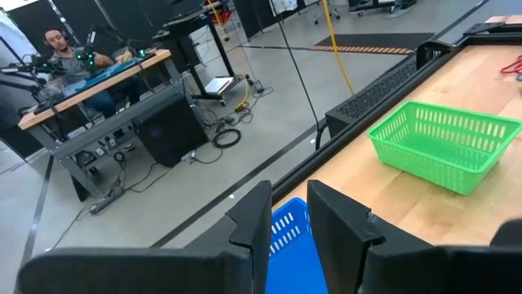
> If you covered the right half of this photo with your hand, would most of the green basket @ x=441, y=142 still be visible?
No.
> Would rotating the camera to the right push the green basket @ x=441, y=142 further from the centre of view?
No.
